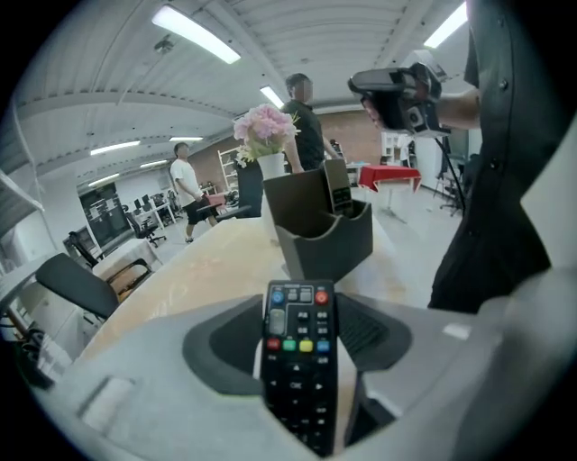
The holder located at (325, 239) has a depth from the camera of 6.8 in.
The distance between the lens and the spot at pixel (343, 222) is 7.2 in.
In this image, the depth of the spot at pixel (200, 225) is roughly 117.3 in.
